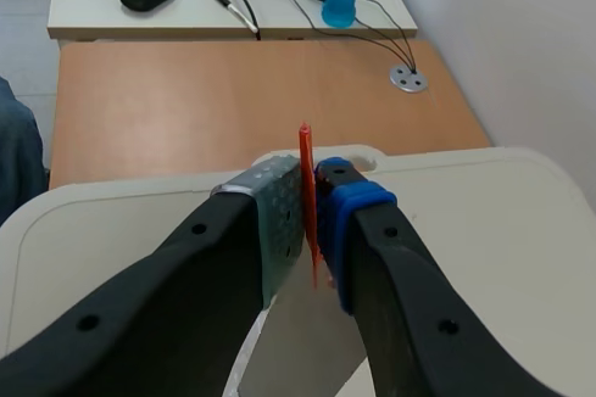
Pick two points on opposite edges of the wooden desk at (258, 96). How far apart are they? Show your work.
Actual size ≈ 69.1 cm
Opposite edges: (55, 115), (454, 79)
Apparent size = sqrt((454 - 55)^2 + (115 - 79)^2) = 401 px
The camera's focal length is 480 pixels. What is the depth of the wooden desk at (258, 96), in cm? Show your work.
Depth = focal length * actual size / apparent size = 480 * 69.1 / 401 = 82.7 cm
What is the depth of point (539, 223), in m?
0.482
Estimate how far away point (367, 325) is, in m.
0.092
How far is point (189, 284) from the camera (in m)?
0.078
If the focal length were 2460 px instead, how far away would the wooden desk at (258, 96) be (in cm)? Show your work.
Depth = focal length * actual size / apparent size = 2460 * 69.1 / 401 = 423.9 cm
